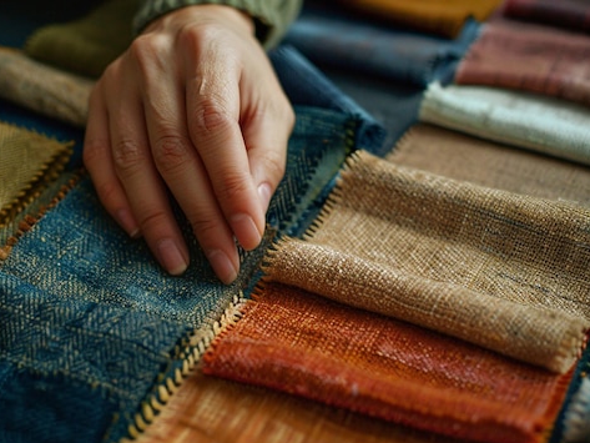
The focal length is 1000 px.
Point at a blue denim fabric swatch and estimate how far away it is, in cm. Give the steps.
Location: (378, 46)
Endpoints: (288, 31), (458, 59)
Span in pixels = sqrt((458 - 288)**2 + (59 - 31)**2) = 172 px
True span ~ 9.9 cm
Distance from the camera = focal length * true span / span in pixels = 1000 * 9.9 / 172 = 57.6 cm
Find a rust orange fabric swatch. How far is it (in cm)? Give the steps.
Location: (386, 368)
Endpoints: (226, 331), (555, 413)
Span in pixels = sqrt((555 - 226)**2 + (413 - 331)**2) = 339 px
True span ~ 12.6 cm
Distance from the camera = focal length * true span / span in pixels = 1000 * 12.6 / 339 = 37.2 cm
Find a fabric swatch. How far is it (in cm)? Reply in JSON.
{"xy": [464, 261], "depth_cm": 41.3}
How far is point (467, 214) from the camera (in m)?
0.42
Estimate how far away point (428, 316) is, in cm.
38.2
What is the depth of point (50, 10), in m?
0.63
